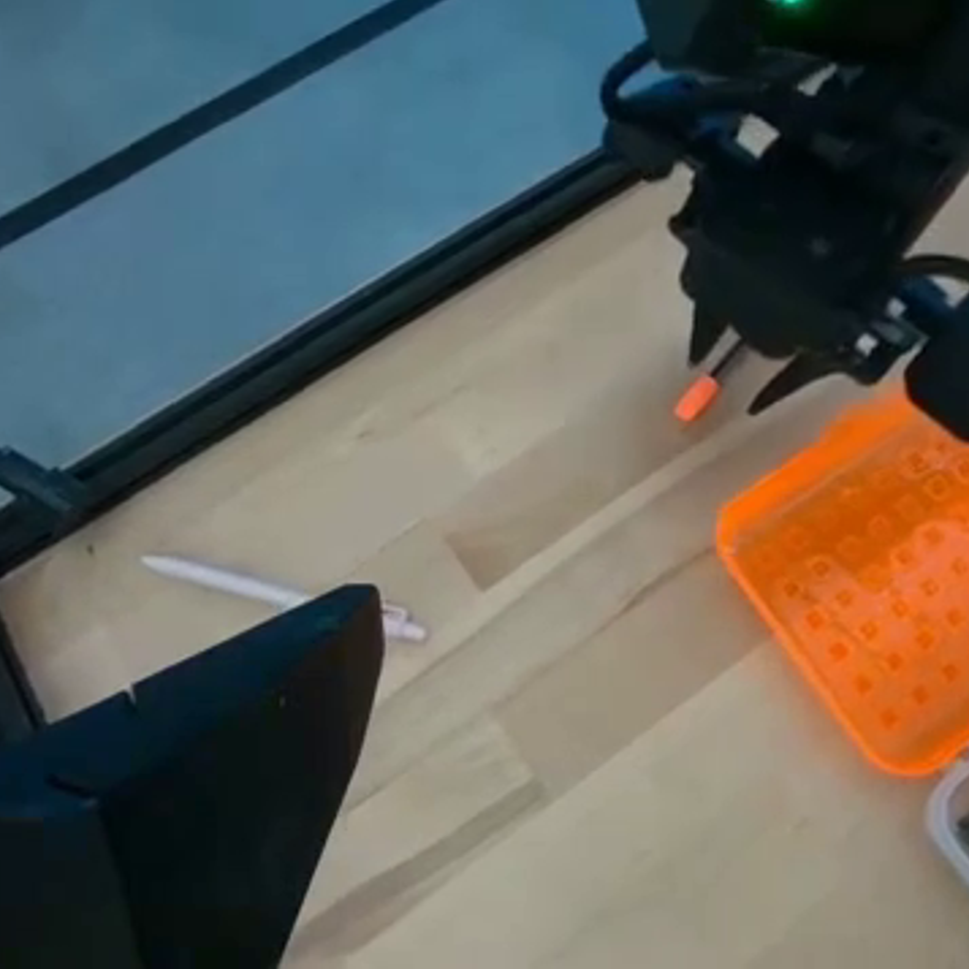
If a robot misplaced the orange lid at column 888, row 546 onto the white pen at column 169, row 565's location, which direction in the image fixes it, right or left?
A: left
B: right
B
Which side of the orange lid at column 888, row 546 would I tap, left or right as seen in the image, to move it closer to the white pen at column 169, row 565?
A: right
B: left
A
